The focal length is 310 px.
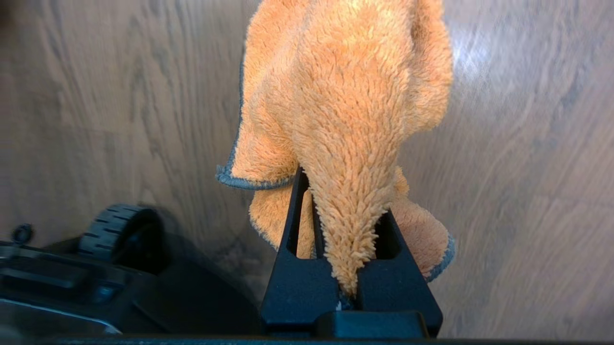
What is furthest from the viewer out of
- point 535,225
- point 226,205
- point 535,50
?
point 226,205

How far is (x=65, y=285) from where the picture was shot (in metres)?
0.348

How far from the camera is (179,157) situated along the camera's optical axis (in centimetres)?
48.9

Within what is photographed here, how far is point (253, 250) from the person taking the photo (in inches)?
20.91

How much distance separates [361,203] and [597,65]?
42.7cm

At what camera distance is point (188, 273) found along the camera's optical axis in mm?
484

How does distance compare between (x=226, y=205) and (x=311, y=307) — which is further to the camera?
(x=226, y=205)

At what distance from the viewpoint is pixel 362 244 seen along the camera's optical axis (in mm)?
81

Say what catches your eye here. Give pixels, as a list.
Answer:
- orange cloth (346, 105)

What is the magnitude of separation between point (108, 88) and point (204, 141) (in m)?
0.166

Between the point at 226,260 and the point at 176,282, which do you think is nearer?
the point at 176,282

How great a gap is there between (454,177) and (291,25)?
36.5cm

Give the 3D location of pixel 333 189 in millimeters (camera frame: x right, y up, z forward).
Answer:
(6, -4, 84)

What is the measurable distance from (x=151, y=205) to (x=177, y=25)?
0.301 m

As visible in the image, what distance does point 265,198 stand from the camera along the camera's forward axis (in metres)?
0.133

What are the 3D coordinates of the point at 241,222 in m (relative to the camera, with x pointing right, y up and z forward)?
(-0.116, -0.081, 0.516)

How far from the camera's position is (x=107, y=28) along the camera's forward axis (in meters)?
0.426

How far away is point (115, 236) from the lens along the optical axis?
43.8 cm
